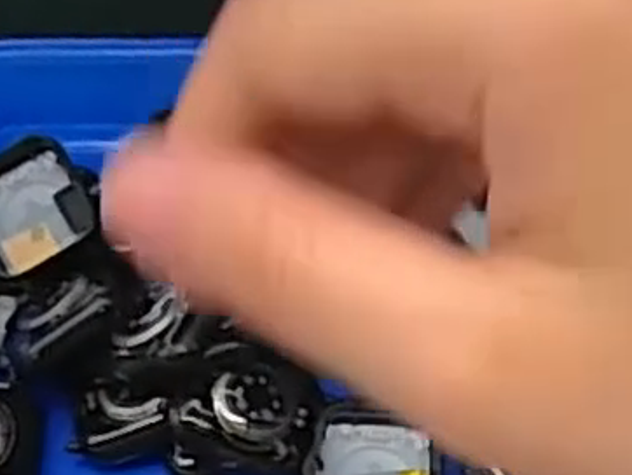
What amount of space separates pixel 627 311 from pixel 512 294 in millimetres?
13

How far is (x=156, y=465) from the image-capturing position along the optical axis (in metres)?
0.323

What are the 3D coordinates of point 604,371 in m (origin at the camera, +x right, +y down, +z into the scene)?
(0.031, 0.014, 0.123)

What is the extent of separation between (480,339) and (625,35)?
3.6 centimetres

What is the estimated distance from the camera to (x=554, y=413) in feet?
0.412

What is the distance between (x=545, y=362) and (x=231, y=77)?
0.056m

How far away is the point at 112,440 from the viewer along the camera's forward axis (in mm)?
324

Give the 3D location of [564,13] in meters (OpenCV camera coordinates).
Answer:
(0.026, -0.024, 0.121)

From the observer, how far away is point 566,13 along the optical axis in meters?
0.121

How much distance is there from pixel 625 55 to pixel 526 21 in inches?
0.43

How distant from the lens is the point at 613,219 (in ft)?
0.392

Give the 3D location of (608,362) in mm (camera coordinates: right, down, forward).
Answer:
(32, 13, 122)

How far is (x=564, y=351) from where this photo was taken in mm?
123

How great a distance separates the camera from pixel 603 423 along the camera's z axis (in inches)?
4.90

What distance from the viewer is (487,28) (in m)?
0.123

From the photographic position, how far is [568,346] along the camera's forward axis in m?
0.123
